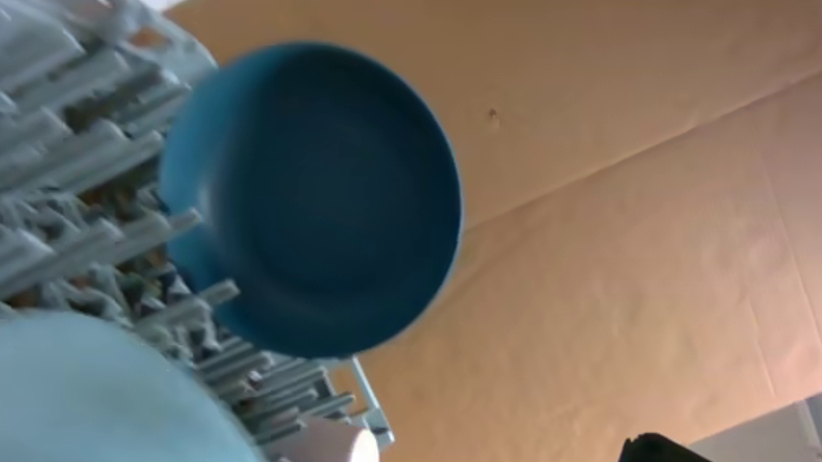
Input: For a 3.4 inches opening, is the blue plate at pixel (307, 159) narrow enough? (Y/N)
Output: N
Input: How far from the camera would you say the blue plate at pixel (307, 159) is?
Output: 370 millimetres
